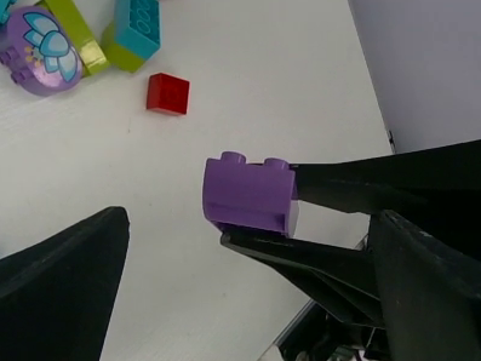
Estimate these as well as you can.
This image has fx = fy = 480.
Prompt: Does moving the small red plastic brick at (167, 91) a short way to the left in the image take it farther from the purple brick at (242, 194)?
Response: yes

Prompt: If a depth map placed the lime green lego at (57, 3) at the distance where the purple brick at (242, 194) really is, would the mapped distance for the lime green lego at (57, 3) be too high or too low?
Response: too low

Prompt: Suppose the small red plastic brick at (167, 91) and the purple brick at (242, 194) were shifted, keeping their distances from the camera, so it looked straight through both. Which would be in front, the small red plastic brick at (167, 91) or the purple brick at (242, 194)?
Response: the purple brick

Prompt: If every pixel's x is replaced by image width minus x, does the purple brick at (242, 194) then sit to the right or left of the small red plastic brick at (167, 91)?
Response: left

